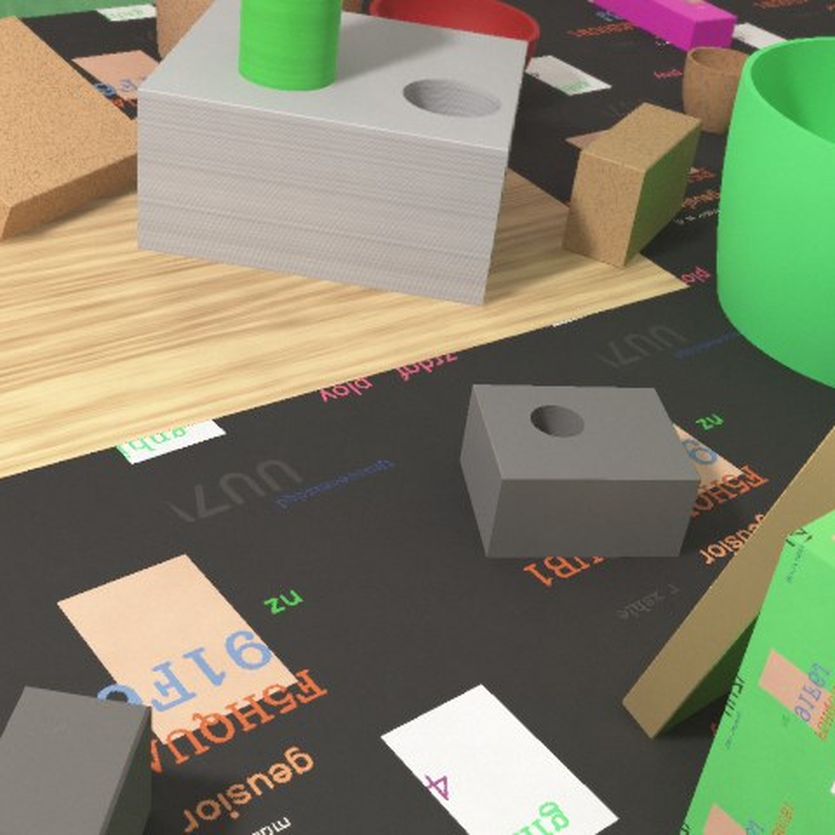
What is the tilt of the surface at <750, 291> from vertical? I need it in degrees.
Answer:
Approx. 13°.
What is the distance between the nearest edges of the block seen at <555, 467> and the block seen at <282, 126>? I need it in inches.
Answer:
Approx. 4.4 inches.
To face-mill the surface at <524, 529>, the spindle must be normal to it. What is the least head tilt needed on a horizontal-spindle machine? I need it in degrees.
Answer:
Approx. 0°.
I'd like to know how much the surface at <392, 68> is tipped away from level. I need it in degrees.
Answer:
Approx. 0°.
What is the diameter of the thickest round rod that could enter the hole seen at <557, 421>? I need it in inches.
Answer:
Approx. 0.7 inches.
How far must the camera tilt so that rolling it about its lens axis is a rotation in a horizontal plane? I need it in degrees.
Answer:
Approx. 56°.
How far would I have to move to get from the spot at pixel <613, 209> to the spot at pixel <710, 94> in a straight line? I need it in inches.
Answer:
Approx. 7.8 inches.
